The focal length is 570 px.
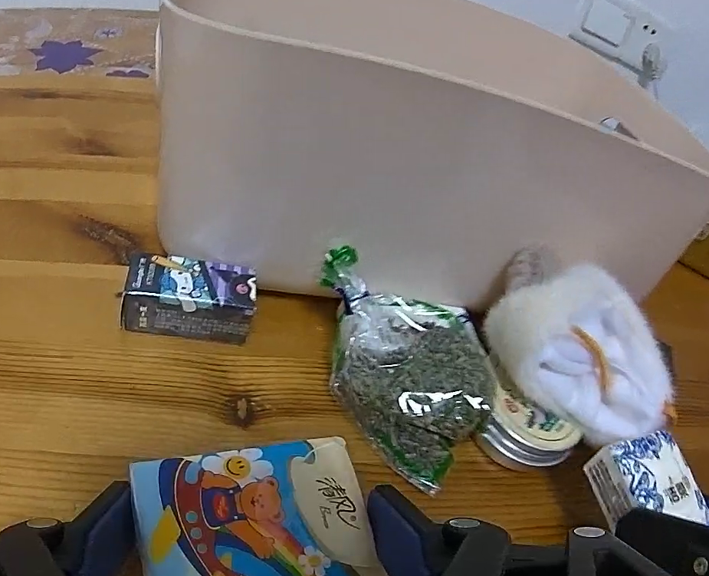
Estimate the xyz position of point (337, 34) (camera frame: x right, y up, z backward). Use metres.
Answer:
(-0.006, 0.169, -0.355)

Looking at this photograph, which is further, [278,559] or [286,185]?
[286,185]

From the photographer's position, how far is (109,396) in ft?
0.623

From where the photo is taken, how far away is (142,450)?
178mm

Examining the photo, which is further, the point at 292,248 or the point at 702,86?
the point at 702,86

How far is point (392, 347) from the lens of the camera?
0.207m

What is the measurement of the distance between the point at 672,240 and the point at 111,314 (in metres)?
0.271

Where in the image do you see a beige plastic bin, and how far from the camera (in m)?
(379, 179), 0.206 m

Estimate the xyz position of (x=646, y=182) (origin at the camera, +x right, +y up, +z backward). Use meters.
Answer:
(0.129, 0.049, -0.226)

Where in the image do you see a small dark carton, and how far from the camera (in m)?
(190, 306), 0.208 m

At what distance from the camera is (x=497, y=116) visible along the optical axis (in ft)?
0.625

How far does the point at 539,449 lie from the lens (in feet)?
0.693

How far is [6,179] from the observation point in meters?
0.264

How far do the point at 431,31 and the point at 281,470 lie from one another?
32.7 centimetres

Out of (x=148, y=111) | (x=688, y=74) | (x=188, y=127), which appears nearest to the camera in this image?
(x=188, y=127)

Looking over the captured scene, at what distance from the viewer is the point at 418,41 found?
0.370 meters

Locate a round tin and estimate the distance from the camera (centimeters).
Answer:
[533,435], 21.3 centimeters

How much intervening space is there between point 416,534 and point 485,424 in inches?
4.25

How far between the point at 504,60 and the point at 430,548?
0.373m

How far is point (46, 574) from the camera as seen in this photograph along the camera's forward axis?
0.230 ft

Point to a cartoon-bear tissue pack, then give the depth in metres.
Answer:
(257, 532), 0.128 metres
